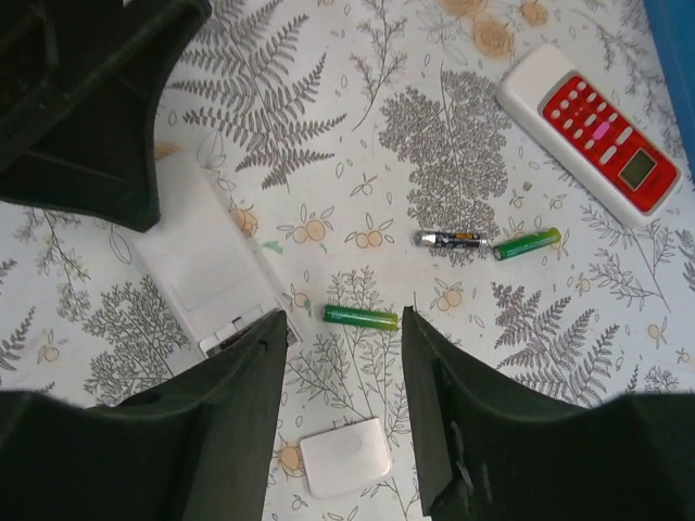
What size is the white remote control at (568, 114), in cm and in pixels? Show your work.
Physical span ≈ 13.0 cm
Opposite edges: (517, 65), (661, 206)
Span in pixels = √((661 - 517)² + (206 - 65)²) = 202 px
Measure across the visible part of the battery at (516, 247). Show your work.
Physical span ≈ 4.5 cm
Opposite edges: (493, 255), (559, 233)
Span in pixels = √((559 - 493)² + (255 - 233)²) = 70 px
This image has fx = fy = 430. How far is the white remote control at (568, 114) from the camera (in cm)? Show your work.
Distance = focal length × physical span / span in pixels = 430 × 13.0 / 202 = 27.7 cm
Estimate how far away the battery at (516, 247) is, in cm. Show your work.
Distance = focal length × physical span / span in pixels = 430 × 4.5 / 70 = 27.6 cm
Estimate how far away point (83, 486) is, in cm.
4.2
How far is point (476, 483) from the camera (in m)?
0.064
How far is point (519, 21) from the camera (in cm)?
29.6
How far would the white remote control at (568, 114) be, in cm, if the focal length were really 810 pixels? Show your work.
Distance = focal length × physical span / span in pixels = 810 × 13.0 / 202 = 52.1 cm
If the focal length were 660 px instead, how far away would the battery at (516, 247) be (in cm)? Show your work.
Distance = focal length × physical span / span in pixels = 660 × 4.5 / 70 = 42.4 cm
